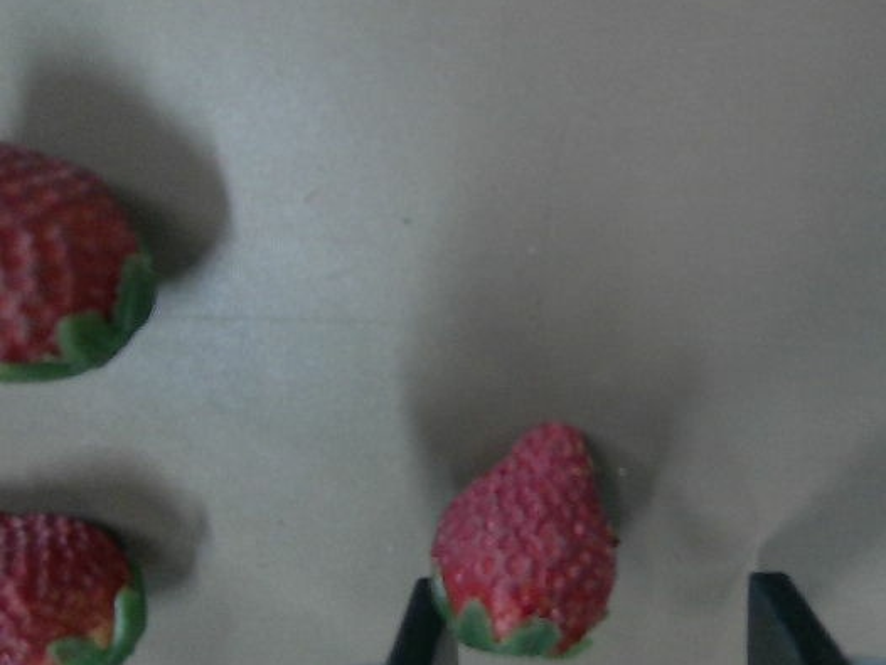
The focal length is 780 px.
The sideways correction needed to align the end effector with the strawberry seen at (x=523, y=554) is 1.5 cm to the left.
